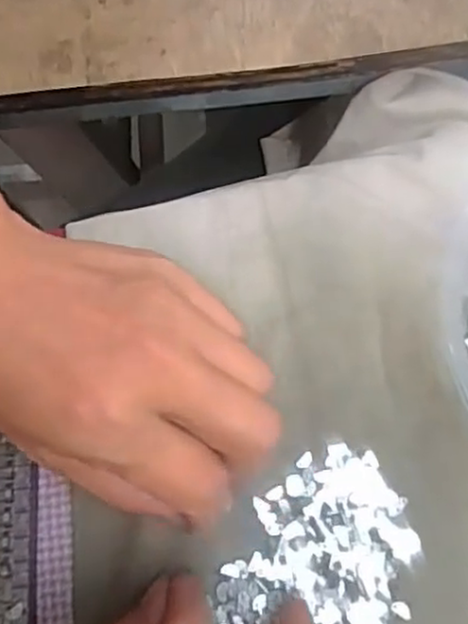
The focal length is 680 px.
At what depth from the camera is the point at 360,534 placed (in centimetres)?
24.9

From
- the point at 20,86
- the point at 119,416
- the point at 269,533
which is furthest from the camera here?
the point at 20,86

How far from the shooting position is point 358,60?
0.906 feet

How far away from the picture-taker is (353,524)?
0.251 metres

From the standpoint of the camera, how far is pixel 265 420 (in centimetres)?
21.2

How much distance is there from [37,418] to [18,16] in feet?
0.632

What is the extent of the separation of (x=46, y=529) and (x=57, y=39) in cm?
20.0

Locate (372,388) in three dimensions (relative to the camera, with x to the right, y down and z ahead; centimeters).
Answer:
(5.3, 2.8, 26.5)

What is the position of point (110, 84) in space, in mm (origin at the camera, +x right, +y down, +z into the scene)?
(-53, -97, 279)

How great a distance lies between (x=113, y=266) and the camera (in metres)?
0.222

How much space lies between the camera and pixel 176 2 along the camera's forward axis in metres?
0.285

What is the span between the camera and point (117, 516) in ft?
0.858

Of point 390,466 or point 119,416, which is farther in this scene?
point 390,466

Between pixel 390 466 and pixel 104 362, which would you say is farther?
pixel 390 466

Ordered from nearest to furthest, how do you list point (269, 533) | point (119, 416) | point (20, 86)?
1. point (119, 416)
2. point (269, 533)
3. point (20, 86)

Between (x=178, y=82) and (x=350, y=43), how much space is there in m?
0.075

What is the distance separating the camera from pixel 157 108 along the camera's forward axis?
339 millimetres

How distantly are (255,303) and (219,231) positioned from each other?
0.124ft

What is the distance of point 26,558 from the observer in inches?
9.81

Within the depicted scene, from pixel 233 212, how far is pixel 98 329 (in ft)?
0.369

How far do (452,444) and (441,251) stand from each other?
0.248 ft

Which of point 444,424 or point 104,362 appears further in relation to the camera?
point 444,424

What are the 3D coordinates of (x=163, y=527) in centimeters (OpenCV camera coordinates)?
(-2.6, 7.7, 25.8)
